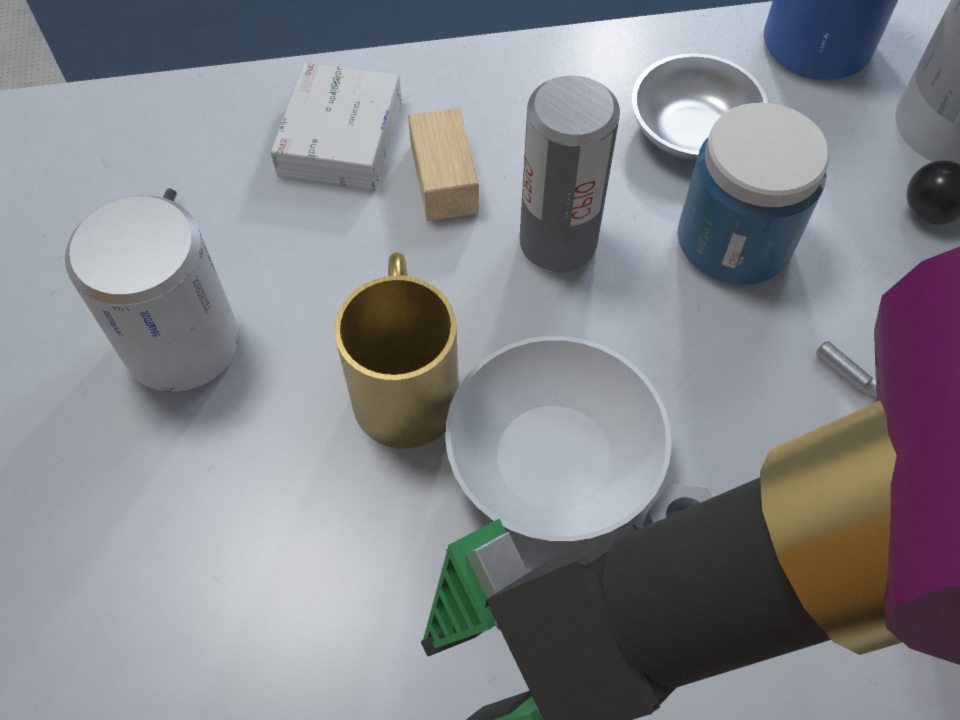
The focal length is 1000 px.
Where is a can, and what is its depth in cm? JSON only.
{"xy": [154, 291], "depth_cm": 53.7}
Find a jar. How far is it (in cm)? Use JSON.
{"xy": [753, 192], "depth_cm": 58.7}
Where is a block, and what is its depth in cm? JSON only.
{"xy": [444, 164], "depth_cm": 67.7}
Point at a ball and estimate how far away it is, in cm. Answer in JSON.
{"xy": [935, 192], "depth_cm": 66.2}
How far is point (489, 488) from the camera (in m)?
0.58
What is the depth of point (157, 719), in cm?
53.3
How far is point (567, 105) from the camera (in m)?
0.57
